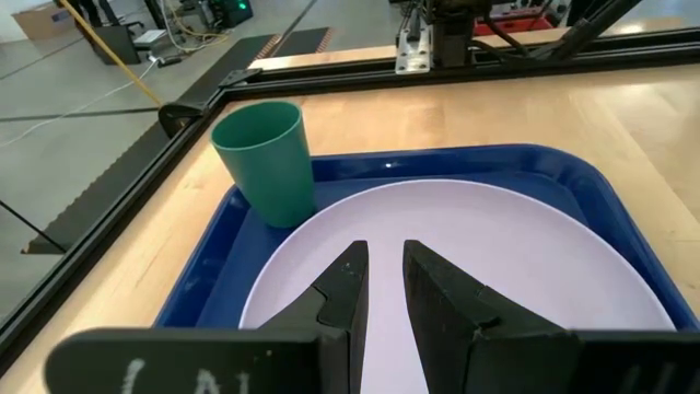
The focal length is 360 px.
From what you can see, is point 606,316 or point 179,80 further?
point 179,80

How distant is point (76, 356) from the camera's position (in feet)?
0.12

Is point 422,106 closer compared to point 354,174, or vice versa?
point 354,174

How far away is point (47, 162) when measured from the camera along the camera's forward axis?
7.706ft

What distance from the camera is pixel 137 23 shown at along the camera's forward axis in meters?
3.69

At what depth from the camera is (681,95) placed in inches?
16.00

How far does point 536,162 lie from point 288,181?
23.8 cm

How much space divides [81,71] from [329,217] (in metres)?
4.73

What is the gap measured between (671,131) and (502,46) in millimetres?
256

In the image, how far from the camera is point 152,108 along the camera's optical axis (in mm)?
2724

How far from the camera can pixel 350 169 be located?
0.39 metres

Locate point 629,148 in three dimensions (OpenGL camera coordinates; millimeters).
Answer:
(280, 53, -354)

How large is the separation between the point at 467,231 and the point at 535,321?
0.24m

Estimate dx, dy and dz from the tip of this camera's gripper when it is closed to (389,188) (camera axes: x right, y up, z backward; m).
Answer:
(0.023, 0.029, -0.211)

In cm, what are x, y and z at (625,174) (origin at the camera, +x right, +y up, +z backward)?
(25.5, 2.4, -32.8)

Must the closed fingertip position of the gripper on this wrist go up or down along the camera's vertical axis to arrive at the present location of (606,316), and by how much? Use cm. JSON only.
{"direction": "down", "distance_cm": 5.3}

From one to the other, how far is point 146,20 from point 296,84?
4.63 metres

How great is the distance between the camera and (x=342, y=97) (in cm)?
53.8

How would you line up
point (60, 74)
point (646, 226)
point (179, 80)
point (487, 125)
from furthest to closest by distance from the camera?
1. point (60, 74)
2. point (179, 80)
3. point (487, 125)
4. point (646, 226)

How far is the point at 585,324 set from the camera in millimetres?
220

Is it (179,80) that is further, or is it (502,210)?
(179,80)

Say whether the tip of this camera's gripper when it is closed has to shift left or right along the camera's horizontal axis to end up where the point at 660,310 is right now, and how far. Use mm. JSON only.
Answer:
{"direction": "right", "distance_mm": 156}

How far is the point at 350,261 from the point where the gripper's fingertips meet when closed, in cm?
2.2

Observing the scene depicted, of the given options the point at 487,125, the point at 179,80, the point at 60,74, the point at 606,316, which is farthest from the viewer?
the point at 60,74

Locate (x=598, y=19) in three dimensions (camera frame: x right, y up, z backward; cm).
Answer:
(31.2, 23.0, -44.5)

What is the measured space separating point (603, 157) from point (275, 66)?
0.55 m

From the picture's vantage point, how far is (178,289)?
0.28 m
